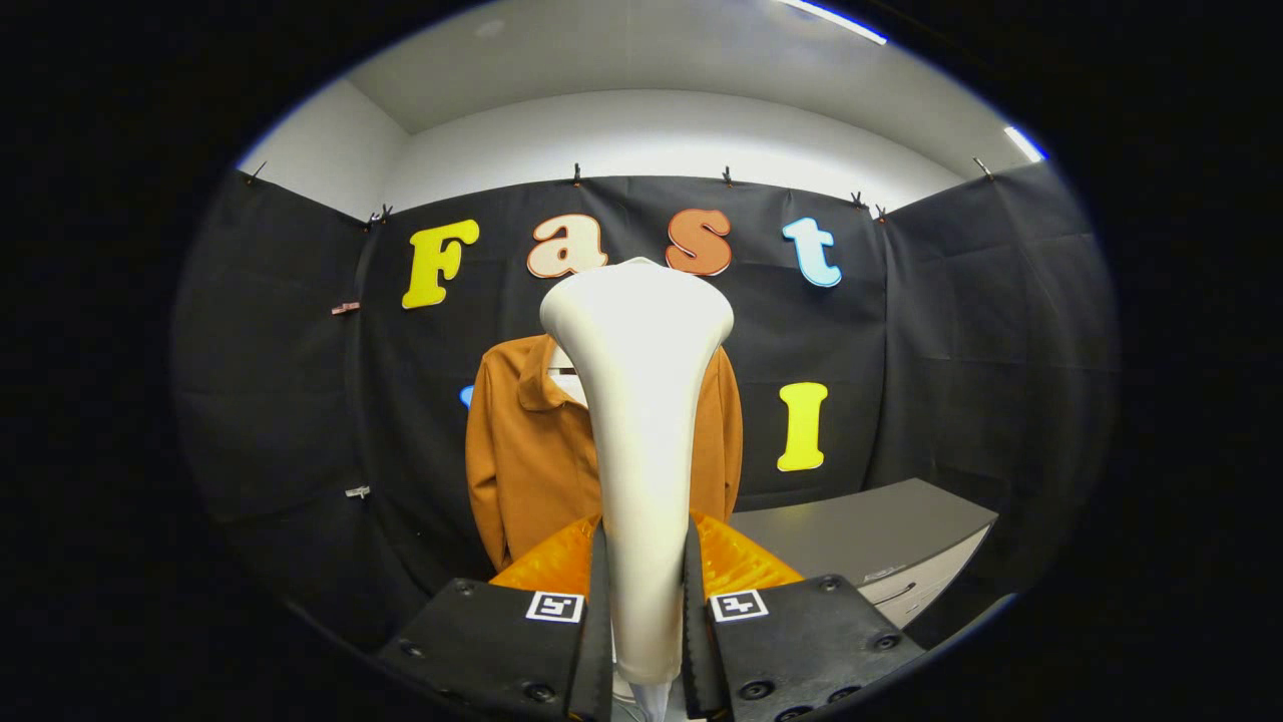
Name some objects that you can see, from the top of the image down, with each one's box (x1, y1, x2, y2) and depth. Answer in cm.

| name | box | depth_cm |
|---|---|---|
| orange letter | [666, 209, 732, 276] | 86.6 |
| orange letter | [527, 214, 608, 278] | 84.3 |
| blue letter | [782, 217, 842, 287] | 87.5 |
| yellow letter | [403, 220, 479, 309] | 79.0 |
| brown jacket | [465, 334, 743, 571] | 44.2 |
| yellow letter | [777, 382, 828, 471] | 89.3 |

